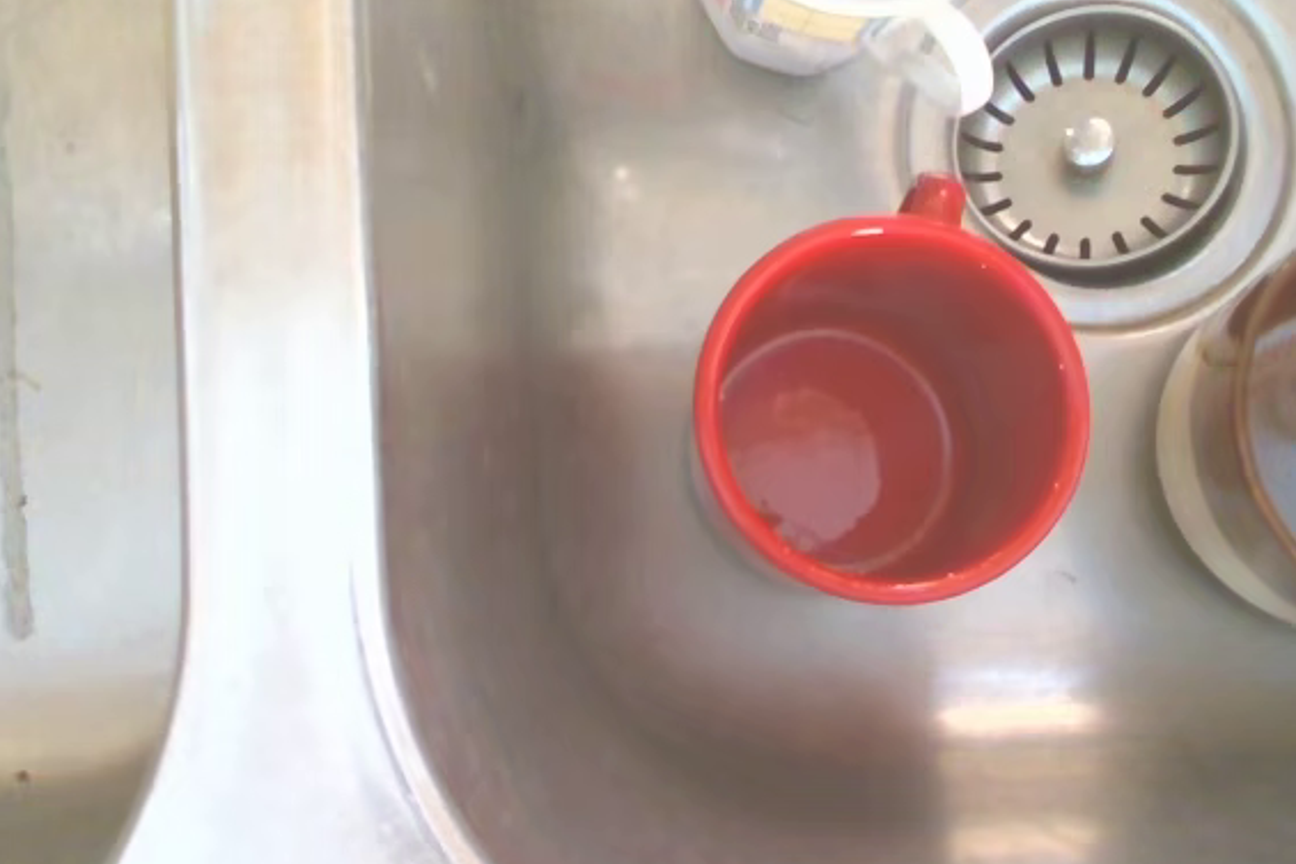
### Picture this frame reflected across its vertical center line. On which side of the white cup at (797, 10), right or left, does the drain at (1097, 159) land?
left

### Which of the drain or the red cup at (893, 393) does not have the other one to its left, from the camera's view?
the red cup

